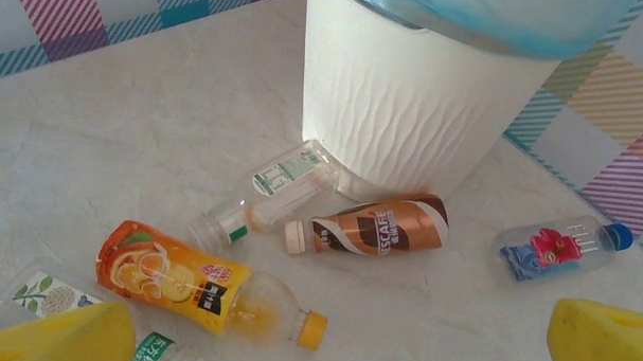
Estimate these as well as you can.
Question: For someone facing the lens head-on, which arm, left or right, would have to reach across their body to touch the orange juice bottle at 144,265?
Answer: left

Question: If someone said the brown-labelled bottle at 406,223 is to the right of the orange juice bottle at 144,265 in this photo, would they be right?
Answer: yes

